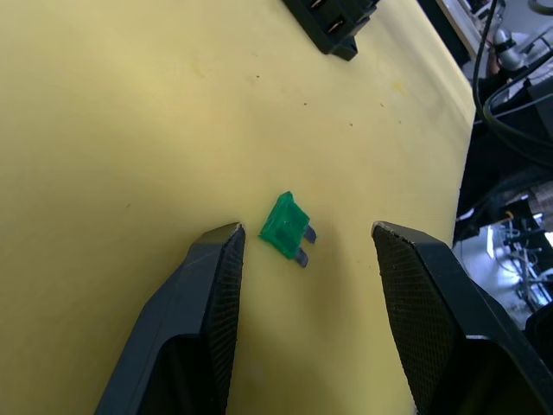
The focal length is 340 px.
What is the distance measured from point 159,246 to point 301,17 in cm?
15.7

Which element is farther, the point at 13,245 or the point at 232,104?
the point at 232,104

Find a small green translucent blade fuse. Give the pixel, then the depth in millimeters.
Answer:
(285, 228), 106 millimeters

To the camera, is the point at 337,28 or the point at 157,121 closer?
the point at 157,121

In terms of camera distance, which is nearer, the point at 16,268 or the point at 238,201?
the point at 16,268

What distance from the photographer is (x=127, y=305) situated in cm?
7.5

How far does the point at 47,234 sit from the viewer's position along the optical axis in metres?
0.072

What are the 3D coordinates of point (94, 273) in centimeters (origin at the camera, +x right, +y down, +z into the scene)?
(-4.0, 1.6, 7.4)

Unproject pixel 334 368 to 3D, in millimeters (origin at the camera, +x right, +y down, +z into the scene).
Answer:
(17, 50, 101)

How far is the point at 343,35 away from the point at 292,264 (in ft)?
0.467

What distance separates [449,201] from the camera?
0.233 m

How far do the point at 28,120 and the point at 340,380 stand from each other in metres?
0.108

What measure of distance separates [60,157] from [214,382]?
0.201ft

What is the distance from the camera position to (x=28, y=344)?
6.2cm

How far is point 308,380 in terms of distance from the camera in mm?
93

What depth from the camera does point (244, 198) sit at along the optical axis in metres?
0.107

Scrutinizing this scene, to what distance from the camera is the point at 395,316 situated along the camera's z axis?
0.271ft

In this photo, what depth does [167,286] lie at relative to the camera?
6.5 centimetres
